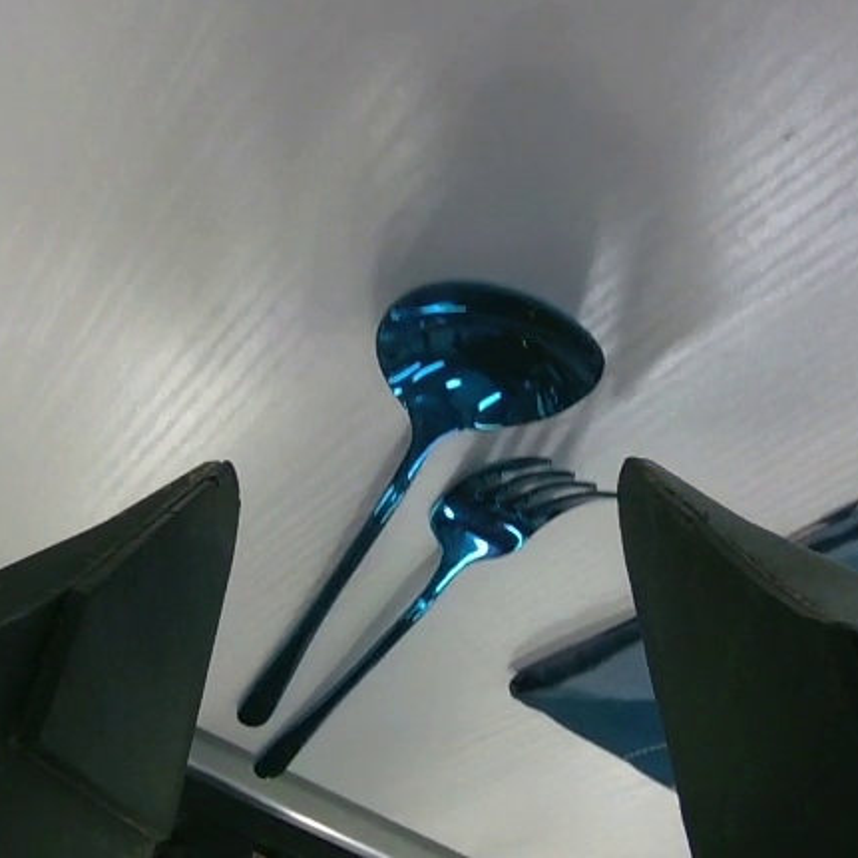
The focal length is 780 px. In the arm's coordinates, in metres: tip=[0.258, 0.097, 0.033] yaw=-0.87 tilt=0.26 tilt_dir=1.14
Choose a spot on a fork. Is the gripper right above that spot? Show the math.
Fork: at (500, 504)
Spot straight below the gripper: (435, 425)
Offset right in the image: about 0.015 m
Offset up in the image: about -0.024 m
Image right, in the arm's axes = (cos(yaw), sin(yaw)) = (cos(-0.87), sin(-0.87)) = (0.645, -0.764)
Image up, in the arm's axes = (-sin(yaw), cos(yaw)) = (0.764, 0.645)
Move = offset right * image right + offset up * image up = 0.015 * (0.645, -0.764) + (-0.024) * (0.764, 0.645) = (-0.009, -0.027) m
Goal = tip + move = (0.258, 0.097) + (-0.009, -0.027) = (0.249, 0.070) m
Distance to move = sqrt((-0.009)^2 + (-0.027)^2) = 0.028 m
Lined up (within 0.02 m)? 0.028 >= 0.02, so no
